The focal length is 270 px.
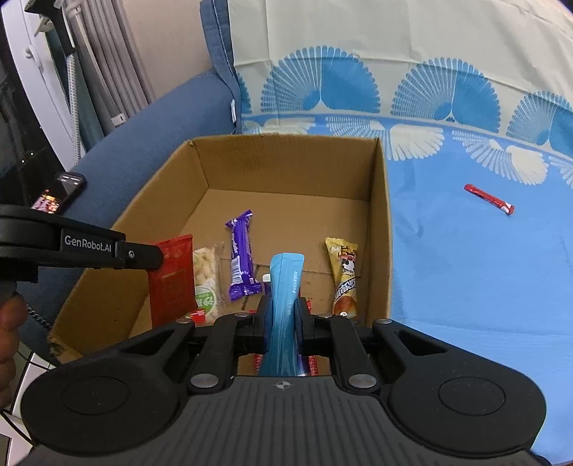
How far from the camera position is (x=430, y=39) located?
0.374 m

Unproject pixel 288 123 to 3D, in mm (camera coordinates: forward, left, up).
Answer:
(591, -9, 275)

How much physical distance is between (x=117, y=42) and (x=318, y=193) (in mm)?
899

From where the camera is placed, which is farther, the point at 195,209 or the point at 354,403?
the point at 195,209

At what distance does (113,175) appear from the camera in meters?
0.315

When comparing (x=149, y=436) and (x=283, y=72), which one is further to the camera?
(x=283, y=72)

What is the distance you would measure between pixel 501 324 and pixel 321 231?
0.269 m

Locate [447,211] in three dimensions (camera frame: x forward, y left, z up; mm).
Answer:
(366, -258, 46)

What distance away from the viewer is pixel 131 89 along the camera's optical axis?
2.394 feet

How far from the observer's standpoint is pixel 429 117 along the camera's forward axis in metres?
0.486

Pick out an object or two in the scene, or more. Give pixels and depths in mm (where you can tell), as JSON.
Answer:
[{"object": "open brown cardboard box", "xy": [380, 215]}, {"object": "light-blue pouch", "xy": [285, 287], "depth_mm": 134}, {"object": "flat red packet", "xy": [172, 280], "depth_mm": 214}]

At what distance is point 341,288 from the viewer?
0.257 m

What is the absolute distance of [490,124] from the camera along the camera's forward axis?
435 mm

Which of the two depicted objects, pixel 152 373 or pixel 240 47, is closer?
pixel 152 373

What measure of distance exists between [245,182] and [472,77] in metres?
0.534

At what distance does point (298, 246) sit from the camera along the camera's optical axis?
33.6 centimetres

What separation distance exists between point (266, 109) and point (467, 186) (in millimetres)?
464

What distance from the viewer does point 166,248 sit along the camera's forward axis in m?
0.205
